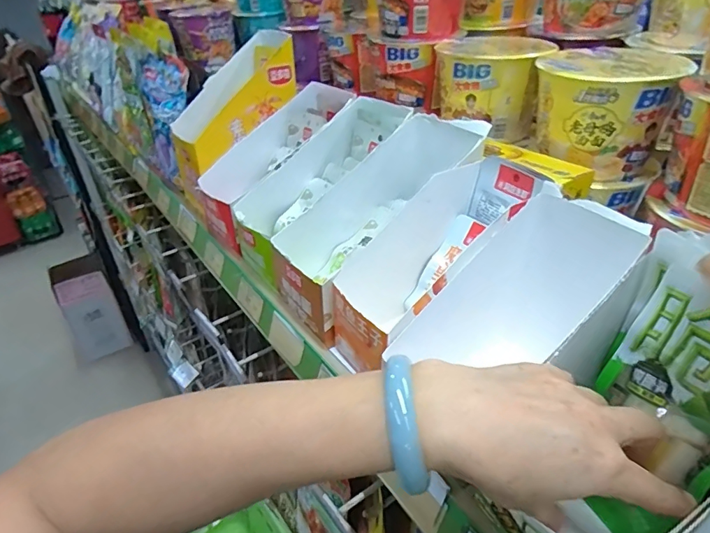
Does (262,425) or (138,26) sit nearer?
(262,425)

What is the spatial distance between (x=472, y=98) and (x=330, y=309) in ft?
1.096

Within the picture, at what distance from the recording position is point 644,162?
19.29 inches

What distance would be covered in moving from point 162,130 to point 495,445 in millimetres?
668

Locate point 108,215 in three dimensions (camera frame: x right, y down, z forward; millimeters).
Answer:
(-887, -185, 1632)

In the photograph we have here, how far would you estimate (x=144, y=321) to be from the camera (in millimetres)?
1887

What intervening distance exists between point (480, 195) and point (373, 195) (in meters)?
0.125

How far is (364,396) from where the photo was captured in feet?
0.723

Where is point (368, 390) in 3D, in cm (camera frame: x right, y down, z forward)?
(0.7, 6.1, 22.2)

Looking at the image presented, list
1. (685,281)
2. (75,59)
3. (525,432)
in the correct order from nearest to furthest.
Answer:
(525,432) < (685,281) < (75,59)

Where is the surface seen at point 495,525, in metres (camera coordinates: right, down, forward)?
(0.089, 0.164, 0.288)

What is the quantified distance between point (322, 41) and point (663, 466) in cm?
81.8

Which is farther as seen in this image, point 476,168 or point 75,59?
point 75,59

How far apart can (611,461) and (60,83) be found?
171.7 cm

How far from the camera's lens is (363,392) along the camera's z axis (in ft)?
0.728

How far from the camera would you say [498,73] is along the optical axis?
0.530m

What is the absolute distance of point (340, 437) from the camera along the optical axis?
216 mm

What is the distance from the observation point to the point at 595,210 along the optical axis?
0.324 meters

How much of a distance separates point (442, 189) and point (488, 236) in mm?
91

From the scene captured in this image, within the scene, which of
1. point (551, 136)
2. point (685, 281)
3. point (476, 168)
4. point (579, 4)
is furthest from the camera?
point (579, 4)

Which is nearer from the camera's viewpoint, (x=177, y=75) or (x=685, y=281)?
(x=685, y=281)

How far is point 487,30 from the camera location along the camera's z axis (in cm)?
69.0

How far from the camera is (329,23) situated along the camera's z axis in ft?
2.758
